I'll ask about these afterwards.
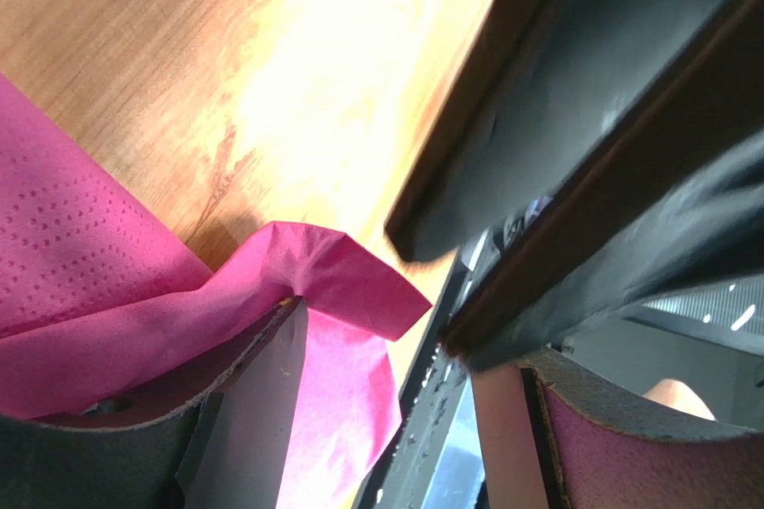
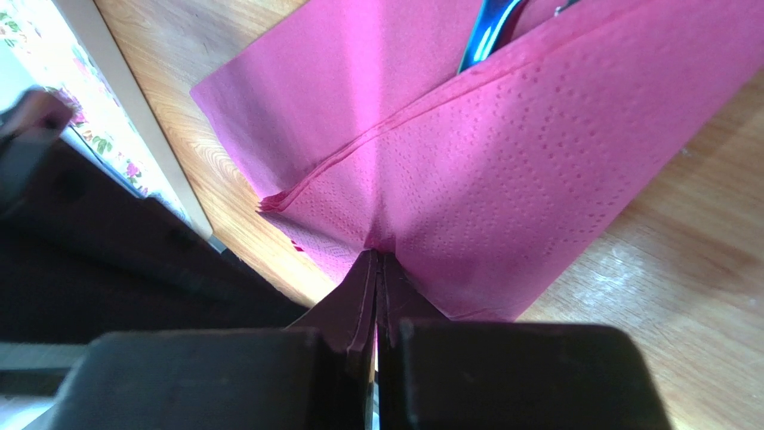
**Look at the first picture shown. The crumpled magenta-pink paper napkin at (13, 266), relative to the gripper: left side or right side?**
left

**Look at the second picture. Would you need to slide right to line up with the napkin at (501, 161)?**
Yes.

